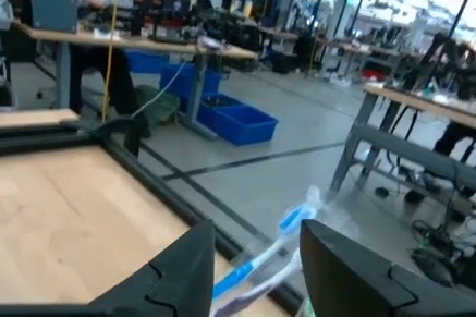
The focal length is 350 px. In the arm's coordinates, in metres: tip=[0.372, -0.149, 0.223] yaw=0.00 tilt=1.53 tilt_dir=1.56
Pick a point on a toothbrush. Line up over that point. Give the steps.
Toothbrush: pixel (288, 226)
Going straight down, the gripper lands: below the image
Offset right in the image ≈ 0.049 m
Offset up in the image ≈ 0.125 m
Image right, in the arm's axes = (cos(yaw), sin(yaw)) = (cos(0.00), sin(0.00)) = (1.000, 0.000)
Image up, in the arm's axes = (-sin(yaw), cos(yaw)) = (0.000, 1.000)
Move = offset right · image right + offset up · image up = 0.049 · (1.000, 0.000) + 0.125 · (0.000, 1.000) = (0.049, 0.125) m
Goal = tip + move = (0.372, -0.149) + (0.049, 0.125) = (0.421, -0.024) m
Length of the move = √(0.049² + 0.125²) = 0.134 m
Lined up before moving (within 0.02 m)? 0.134 ≥ 0.02, so no
